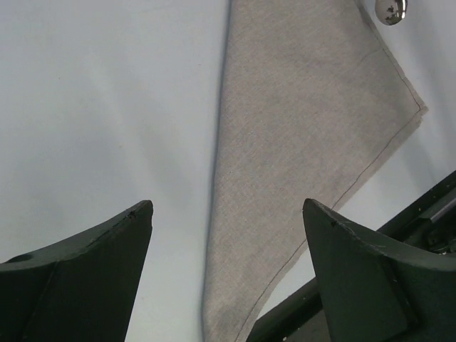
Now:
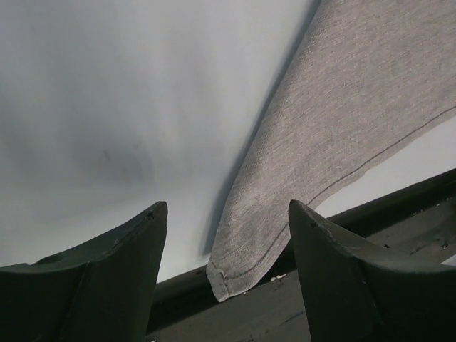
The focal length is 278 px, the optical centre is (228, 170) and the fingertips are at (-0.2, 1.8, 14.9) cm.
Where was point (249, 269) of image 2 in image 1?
out of view
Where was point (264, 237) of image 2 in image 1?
[234, 326]
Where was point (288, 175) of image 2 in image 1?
[239, 280]
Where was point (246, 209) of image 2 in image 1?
[217, 312]
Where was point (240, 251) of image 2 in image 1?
[219, 340]
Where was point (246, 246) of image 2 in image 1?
[222, 336]
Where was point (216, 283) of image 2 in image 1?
out of view
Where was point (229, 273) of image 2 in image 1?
out of view
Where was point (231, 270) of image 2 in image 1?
out of view
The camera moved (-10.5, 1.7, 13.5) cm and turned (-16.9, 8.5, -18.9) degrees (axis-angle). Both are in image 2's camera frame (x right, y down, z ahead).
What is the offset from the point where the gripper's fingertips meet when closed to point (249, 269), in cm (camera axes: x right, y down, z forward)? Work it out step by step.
Match in image 1: out of view, so can't triangulate
Depth ≈ 18.5 cm
Right of the camera ≈ 1.5 cm
Down from the camera ≈ 6.7 cm
Offset = (right, down, depth) − fingertips = (1.5, 6.7, 18.5) − (-0.2, 1.8, 14.9) = (1.7, 4.9, 3.6) cm
Would closing now pinch that exact spot? no
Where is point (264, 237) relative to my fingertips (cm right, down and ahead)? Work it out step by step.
Match in image 1: (234, 326)
Lens distortion: small
Without the rotation = (234, 326) rotated by (16.9, -8.5, 18.9) degrees = (161, 222)
Disparity in x = 161 − 264 = -103 px
Pixels from centre = 161 − 228 = -67 px
Depth = (focal length × move right − pixels from centre × move ahead) / disparity = (278 × (-10.5) − (-67) × 13.5) / (-103) = (-2919 − (-904.5)) / (-103) = -2014.5 / (-103) = 19.6 cm
Right of the camera = (x − centre x) × depth / focal length = (264 − 228) × 19.6 / 278 = 2.5 cm
Down from the camera = (y − centre y) × depth / focal length = (237 − 170) × 19.6 / 278 = 4.7 cm
Offset = (right, down, depth) − fingertips = (2.5, 4.7, 19.6) − (-0.2, 1.8, 14.9) = (2.7, 2.9, 4.7) cm
Would closing now pinch that exact spot? no
